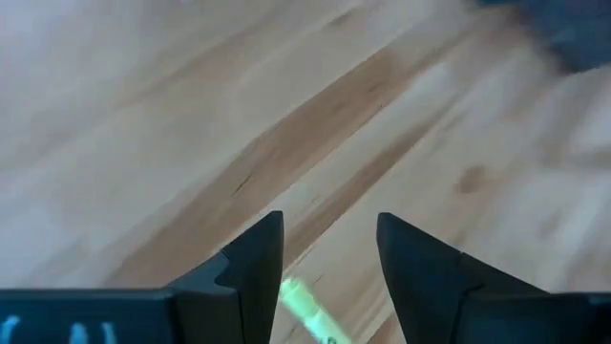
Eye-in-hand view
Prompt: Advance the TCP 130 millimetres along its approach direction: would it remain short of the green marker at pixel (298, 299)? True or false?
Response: False.

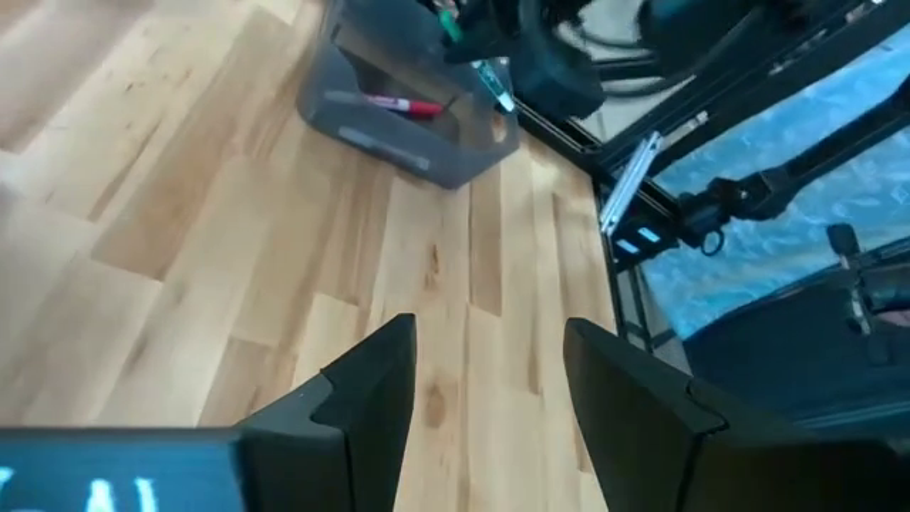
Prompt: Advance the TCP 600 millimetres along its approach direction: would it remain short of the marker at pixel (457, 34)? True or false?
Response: False.

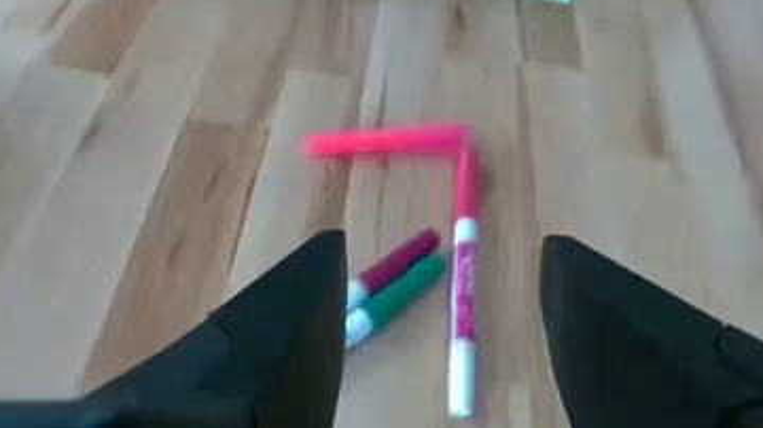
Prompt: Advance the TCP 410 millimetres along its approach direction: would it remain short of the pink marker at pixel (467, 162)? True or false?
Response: False.

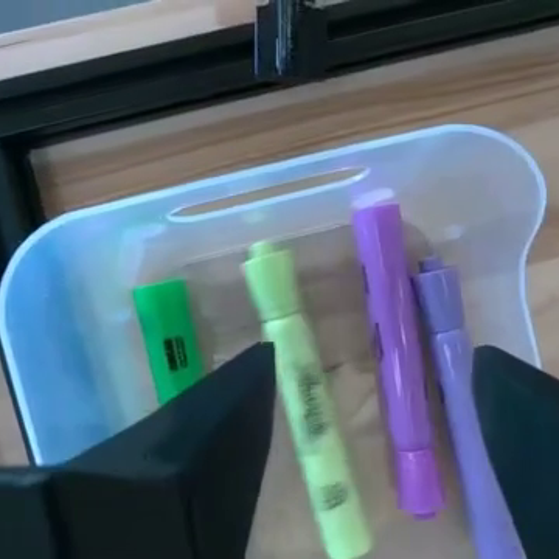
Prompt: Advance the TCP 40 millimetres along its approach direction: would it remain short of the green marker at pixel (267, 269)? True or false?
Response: True.

